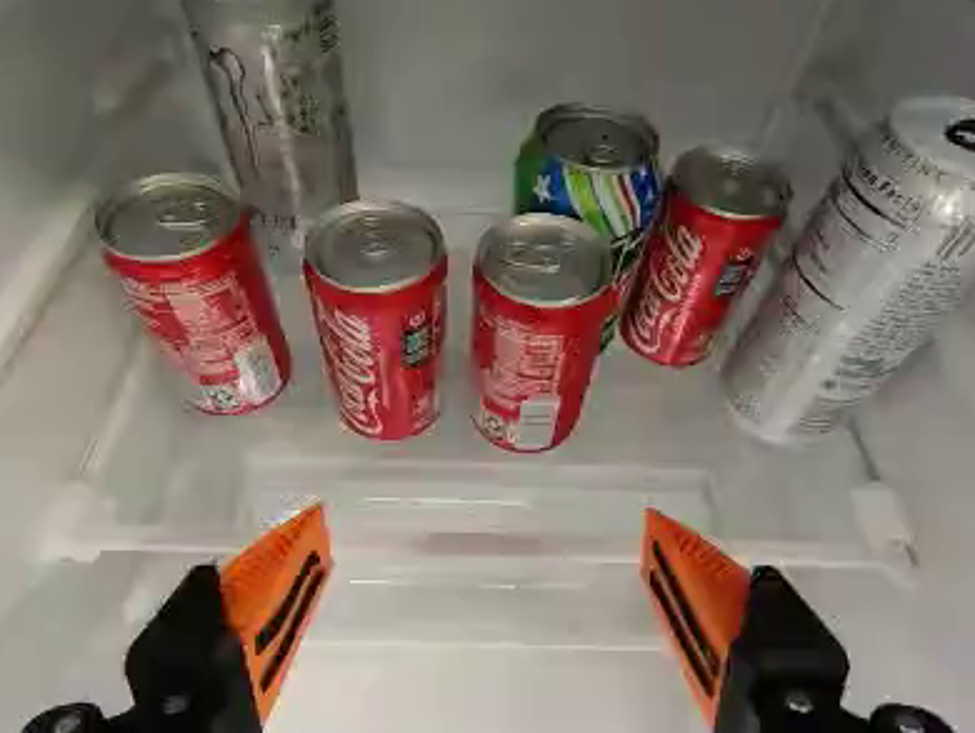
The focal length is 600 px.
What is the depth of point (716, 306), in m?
0.297
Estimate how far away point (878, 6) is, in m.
0.300
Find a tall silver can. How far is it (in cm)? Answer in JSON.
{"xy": [936, 193], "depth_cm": 19.6}
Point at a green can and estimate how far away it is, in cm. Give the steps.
Location: (591, 158)
Opposite edges: (516, 165), (655, 221)
Apparent size = sqrt((655 - 516)^2 + (221 - 165)^2) = 150 px
Physical size ≈ 6.7 cm
Distance from the camera = focal length * physical size / apparent size = 600 * 6.7 / 150 = 26.8 cm
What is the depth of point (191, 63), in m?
0.348
